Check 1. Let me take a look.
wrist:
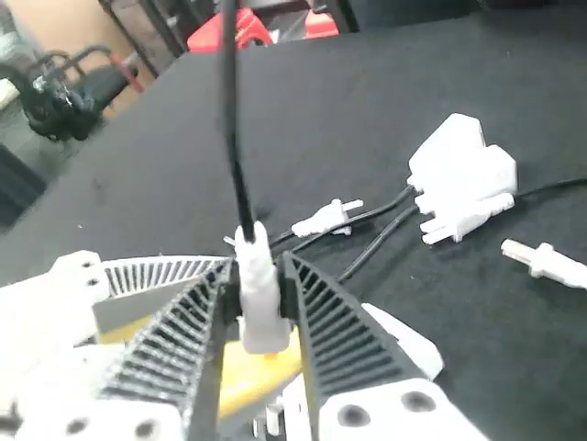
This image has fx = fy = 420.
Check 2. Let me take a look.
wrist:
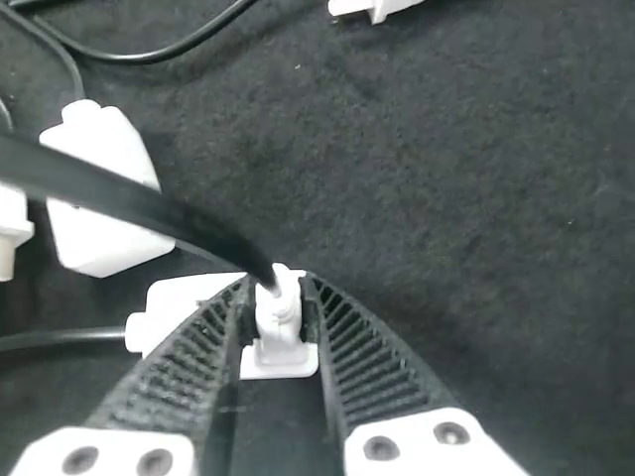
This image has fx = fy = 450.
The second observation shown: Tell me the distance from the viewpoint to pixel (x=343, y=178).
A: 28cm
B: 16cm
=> B
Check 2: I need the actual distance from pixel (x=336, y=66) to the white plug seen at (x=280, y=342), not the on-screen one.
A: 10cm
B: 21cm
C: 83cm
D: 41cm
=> A
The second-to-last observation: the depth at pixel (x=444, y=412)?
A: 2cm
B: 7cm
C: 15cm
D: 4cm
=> B
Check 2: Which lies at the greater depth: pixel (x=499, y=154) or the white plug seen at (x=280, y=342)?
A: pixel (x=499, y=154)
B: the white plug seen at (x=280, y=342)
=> A
